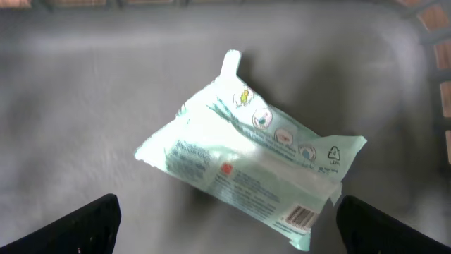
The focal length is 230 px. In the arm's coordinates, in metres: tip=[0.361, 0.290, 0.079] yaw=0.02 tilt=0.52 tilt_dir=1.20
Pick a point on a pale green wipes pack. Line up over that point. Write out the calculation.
Pale green wipes pack: pixel (234, 147)
Where the gripper would land: (213, 189)
Gap right in the image ≈ 0.010 m
Gap up in the image ≈ 0.023 m
Image right, in the arm's axes = (cos(yaw), sin(yaw)) = (cos(0.02), sin(0.02)) = (1.000, 0.020)
Image up, in the arm's axes = (-sin(yaw), cos(yaw)) = (-0.020, 1.000)
Move = gap right × image right + gap up × image up = 0.010 × (1.000, 0.020) + 0.023 × (-0.020, 1.000) = (0.010, 0.023) m
Target = tip + move = (0.361, 0.290) + (0.010, 0.023) = (0.371, 0.313) m
Length of the move = √(0.010² + 0.023²) = 0.025 m
Lined up before the move (within 0.02 m)? 0.025 ≥ 0.02, so no
